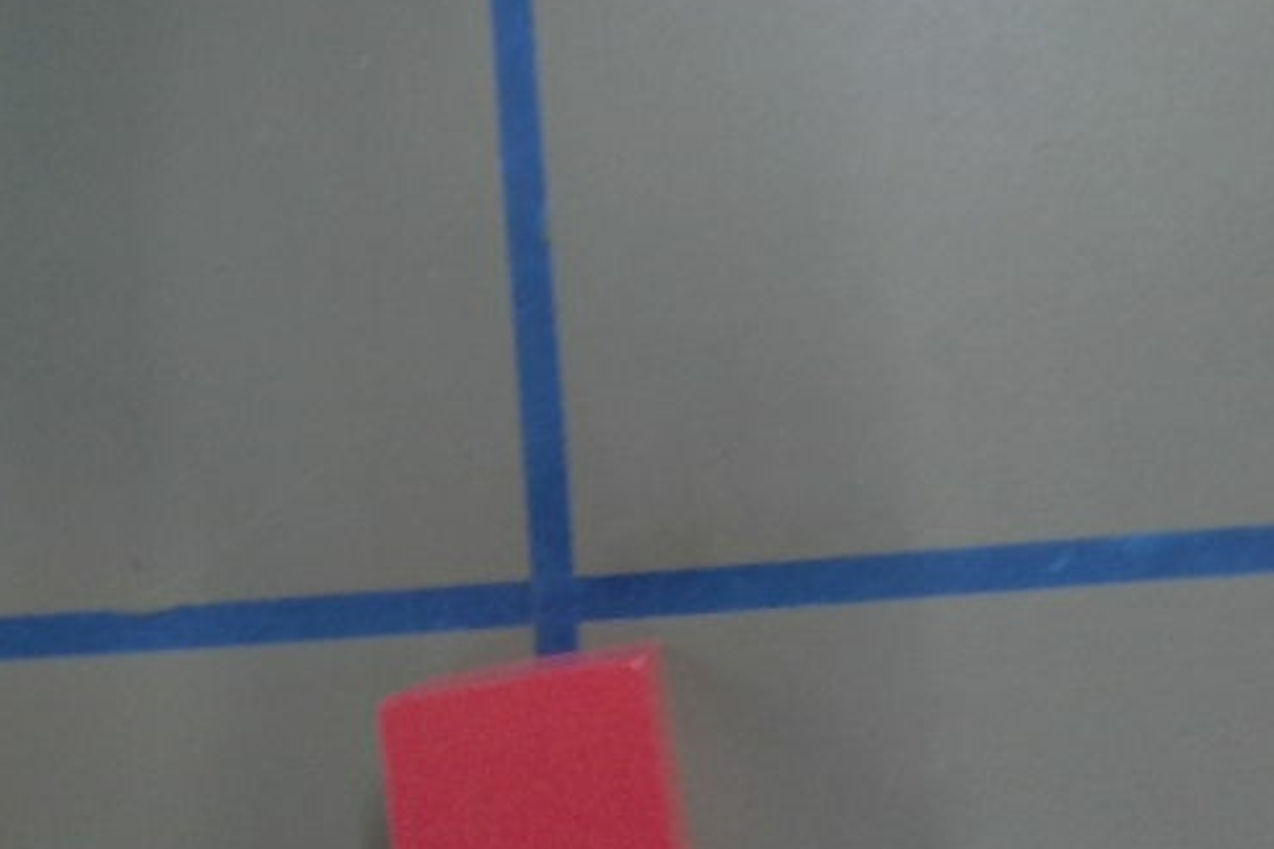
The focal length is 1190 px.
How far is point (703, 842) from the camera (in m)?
0.257
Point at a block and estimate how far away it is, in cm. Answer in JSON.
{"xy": [532, 788], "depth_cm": 21.3}
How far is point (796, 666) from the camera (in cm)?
25.9
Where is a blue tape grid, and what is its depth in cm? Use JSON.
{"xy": [555, 599], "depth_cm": 26.6}
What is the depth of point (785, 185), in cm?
27.3
